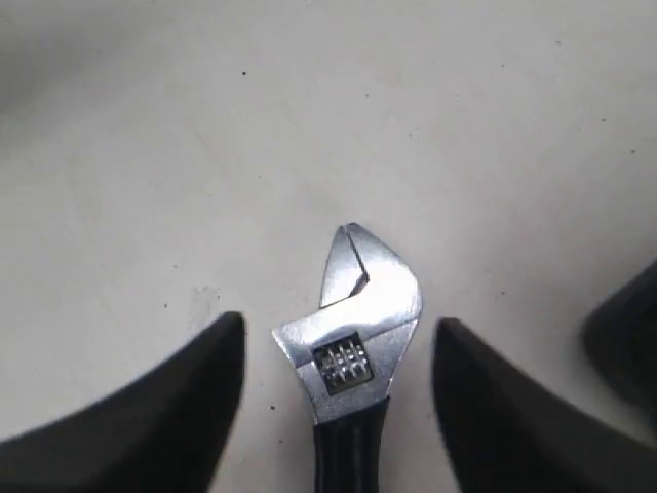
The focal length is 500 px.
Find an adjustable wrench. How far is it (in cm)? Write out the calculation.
Pixel: (354, 340)
Opposite edges: (315, 449), (369, 231)
Apparent span = √((369 − 315)² + (449 − 231)²) = 225 px
Real span ≈ 7.4 cm
Depth = focal length × real span ÷ apparent span = 500 × 7.4 ÷ 225 = 16.4 cm
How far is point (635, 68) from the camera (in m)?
0.195
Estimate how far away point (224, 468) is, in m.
0.166
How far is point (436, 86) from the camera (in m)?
0.196
